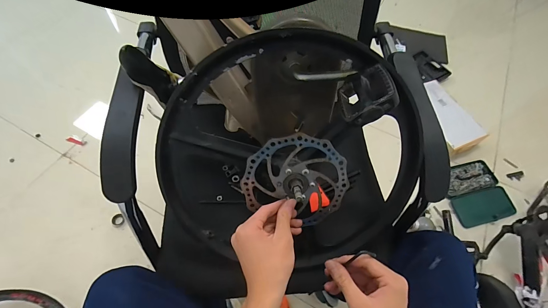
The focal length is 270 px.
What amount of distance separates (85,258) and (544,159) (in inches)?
85.35

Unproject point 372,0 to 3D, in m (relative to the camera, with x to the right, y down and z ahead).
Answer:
(0.192, -0.299, 0.536)

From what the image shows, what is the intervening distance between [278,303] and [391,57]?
18.36 inches

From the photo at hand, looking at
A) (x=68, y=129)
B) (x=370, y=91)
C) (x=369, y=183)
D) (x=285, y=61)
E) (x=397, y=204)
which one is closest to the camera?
(x=370, y=91)

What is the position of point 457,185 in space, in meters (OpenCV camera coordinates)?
(0.741, 0.126, 1.112)

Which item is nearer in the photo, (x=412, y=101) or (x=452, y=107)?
(x=412, y=101)

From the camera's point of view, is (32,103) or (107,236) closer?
(107,236)

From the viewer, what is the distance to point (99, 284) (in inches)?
16.95

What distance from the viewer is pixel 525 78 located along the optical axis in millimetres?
1546

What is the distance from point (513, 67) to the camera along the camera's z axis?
160.3 cm

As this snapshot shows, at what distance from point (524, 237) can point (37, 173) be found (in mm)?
1789

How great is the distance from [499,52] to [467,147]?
0.82m

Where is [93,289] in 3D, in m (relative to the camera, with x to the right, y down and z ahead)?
(-0.283, 0.211, 0.429)

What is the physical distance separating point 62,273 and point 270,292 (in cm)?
88.5

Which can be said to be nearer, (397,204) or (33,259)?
(397,204)

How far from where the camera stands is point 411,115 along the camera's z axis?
408mm

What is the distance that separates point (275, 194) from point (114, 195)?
232mm

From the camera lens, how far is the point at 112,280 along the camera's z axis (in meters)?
0.43

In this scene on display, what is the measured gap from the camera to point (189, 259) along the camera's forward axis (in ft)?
1.66

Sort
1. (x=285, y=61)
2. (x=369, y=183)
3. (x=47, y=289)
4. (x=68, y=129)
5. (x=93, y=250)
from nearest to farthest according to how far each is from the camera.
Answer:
1. (x=285, y=61)
2. (x=369, y=183)
3. (x=47, y=289)
4. (x=93, y=250)
5. (x=68, y=129)

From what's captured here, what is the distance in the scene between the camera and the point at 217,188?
23.03 inches

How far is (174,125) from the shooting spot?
40.6 cm

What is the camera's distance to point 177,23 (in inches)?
15.55
